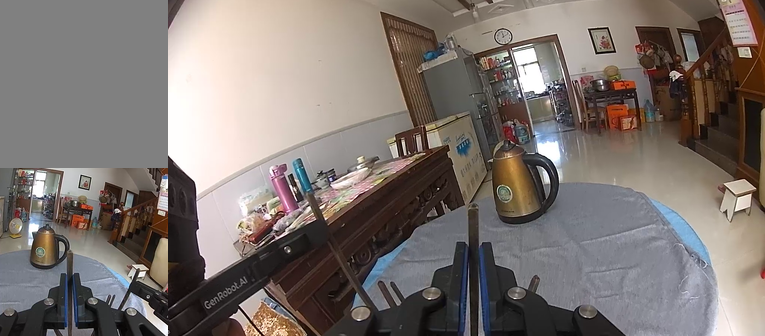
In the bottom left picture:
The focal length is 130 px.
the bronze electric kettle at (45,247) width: 205 millimetres
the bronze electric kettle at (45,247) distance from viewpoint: 651 millimetres
